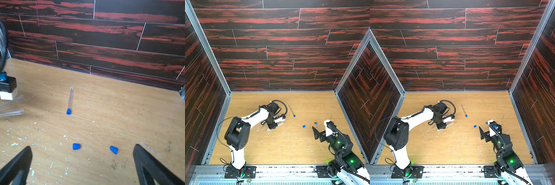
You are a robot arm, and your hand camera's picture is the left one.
sideways move needed to align with the loose stopper @ (77,146)?

For the loose stopper @ (77,146): 12 mm to the left.

How far ahead along the tool axis is the loose stopper @ (77,146) from the TCP?

Approximately 134 mm.

